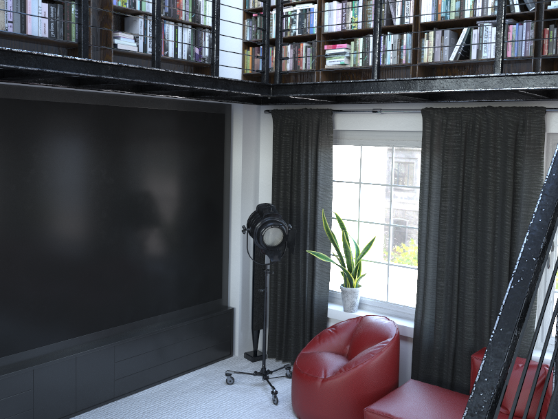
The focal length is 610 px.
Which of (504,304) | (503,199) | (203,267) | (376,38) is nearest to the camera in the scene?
(504,304)

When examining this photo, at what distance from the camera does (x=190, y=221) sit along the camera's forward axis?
5.49 m

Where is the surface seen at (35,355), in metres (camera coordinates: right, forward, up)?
(-1.74, 4.47, -1.04)

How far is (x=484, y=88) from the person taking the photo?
11.7 ft

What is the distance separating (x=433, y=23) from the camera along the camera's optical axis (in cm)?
444

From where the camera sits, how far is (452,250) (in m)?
4.66

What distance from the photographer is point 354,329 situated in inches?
197

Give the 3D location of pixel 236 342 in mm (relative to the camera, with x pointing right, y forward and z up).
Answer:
(-415, 5990, -1286)

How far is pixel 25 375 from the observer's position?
171 inches

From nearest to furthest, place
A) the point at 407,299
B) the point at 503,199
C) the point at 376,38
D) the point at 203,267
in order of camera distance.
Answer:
the point at 376,38
the point at 503,199
the point at 407,299
the point at 203,267

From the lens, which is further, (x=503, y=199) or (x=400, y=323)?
(x=400, y=323)

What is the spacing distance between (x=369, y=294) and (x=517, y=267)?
4483mm

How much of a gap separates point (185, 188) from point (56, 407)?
2.01 m

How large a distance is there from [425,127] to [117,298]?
9.19ft

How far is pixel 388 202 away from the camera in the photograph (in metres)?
5.24

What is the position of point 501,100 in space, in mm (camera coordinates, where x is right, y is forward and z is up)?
(1608, 4323, 790)

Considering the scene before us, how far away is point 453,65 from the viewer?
454 cm

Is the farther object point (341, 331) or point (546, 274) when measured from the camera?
point (341, 331)

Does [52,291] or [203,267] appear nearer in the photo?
[52,291]

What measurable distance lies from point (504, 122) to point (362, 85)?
110cm

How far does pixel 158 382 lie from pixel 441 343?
239 cm

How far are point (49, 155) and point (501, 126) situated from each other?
3.25 m

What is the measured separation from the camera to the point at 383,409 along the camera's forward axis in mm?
4051
